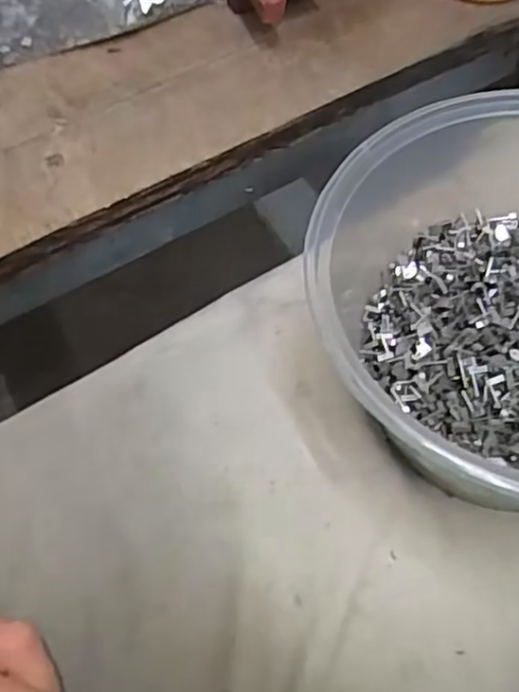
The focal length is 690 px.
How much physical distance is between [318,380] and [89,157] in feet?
0.438

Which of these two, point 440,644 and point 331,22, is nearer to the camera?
point 440,644

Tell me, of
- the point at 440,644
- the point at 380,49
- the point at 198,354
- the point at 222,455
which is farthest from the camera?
the point at 380,49

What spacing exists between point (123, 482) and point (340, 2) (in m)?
0.246

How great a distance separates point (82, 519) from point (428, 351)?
13.0 cm

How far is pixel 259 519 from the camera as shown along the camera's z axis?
0.761 ft

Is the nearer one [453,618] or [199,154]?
[453,618]

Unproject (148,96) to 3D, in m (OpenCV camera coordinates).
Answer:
(-0.049, -0.111, 0.303)

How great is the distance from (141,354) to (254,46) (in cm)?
15.3

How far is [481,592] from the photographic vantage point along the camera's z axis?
21.9 centimetres

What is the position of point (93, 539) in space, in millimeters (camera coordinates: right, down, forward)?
(-55, 64, 235)

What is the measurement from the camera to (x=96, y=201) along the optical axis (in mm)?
276

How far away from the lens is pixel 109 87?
1.010 ft

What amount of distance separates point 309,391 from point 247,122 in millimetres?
119

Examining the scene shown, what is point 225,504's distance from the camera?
236 millimetres

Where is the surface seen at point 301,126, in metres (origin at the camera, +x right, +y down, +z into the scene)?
(0.018, -0.095, 0.294)

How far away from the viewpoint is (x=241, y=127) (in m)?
0.288

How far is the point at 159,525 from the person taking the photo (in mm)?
235

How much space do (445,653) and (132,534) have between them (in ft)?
0.346

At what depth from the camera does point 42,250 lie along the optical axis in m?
0.274

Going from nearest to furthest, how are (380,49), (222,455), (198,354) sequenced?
(222,455)
(198,354)
(380,49)

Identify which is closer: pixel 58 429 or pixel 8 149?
pixel 58 429

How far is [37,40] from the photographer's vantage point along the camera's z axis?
31.8 centimetres
